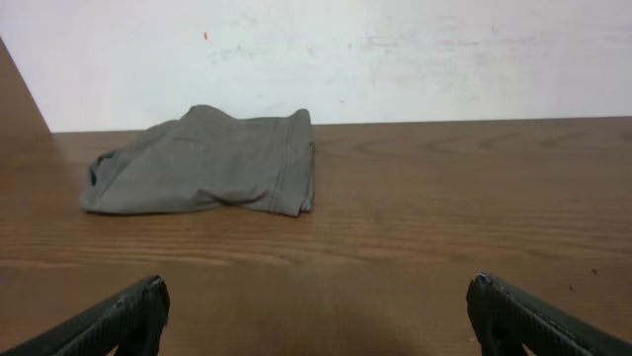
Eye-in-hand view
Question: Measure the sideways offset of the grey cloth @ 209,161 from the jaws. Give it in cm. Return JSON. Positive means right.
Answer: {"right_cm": -14.9}

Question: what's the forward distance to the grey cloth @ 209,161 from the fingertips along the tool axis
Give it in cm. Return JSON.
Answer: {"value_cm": 33.4}

